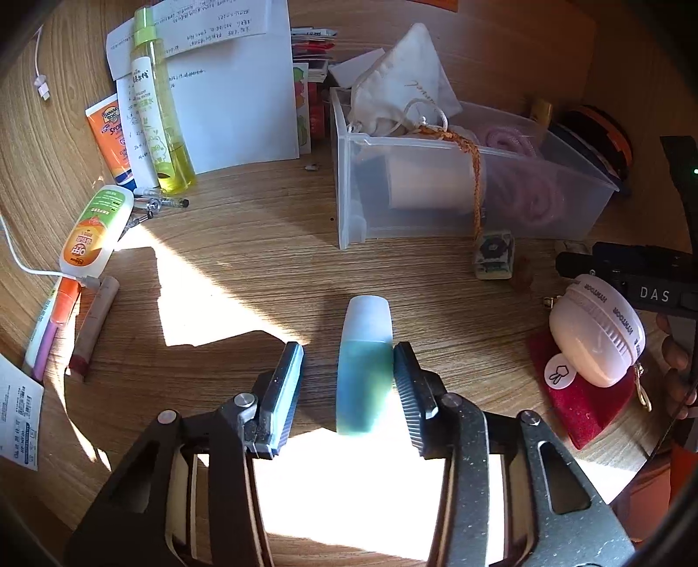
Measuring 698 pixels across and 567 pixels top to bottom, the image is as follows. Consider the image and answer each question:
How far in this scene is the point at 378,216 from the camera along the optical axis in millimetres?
164

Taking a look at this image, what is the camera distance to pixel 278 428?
0.070 m

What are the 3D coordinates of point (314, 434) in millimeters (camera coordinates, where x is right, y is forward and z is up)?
(-15, 104, -67)

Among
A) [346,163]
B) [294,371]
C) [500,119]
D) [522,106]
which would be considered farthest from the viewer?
[522,106]

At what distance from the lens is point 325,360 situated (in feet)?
0.420

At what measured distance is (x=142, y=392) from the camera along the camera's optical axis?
0.108m

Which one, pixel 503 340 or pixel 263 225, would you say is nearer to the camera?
pixel 503 340

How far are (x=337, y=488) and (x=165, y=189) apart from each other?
302 millimetres

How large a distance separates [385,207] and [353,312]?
0.239ft

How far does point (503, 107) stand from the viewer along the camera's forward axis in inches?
13.21

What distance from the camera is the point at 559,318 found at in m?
0.106

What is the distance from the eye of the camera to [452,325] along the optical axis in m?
0.141

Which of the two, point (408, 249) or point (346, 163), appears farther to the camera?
point (408, 249)

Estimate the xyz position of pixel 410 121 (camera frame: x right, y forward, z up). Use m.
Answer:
(0.042, 0.157, 0.110)

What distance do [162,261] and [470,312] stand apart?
22.0 cm

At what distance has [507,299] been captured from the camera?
0.152 meters

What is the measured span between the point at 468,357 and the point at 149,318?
19.4 centimetres

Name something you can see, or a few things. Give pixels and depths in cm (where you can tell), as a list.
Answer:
- white round case (597,336)
- yellow spray bottle (161,113): 16.6 cm
- orange sunscreen tube (111,135)
- white cap (367,320): 11.3 cm
- clear plastic bin (467,186)
